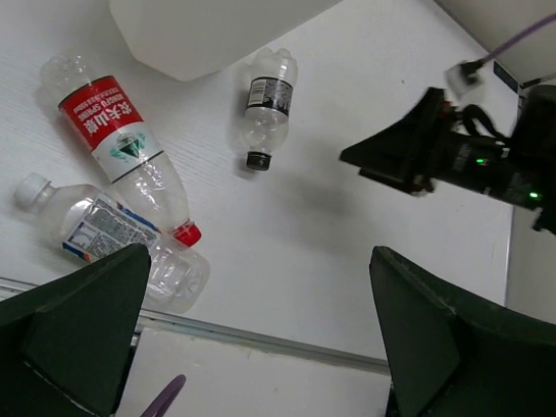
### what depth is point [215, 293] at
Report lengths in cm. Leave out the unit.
49.1

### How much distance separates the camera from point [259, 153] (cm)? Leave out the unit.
50.4

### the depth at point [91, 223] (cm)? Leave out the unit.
36.2

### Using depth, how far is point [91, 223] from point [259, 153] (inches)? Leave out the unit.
8.7

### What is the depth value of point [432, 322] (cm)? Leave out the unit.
9.2

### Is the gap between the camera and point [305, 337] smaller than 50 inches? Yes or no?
Yes.

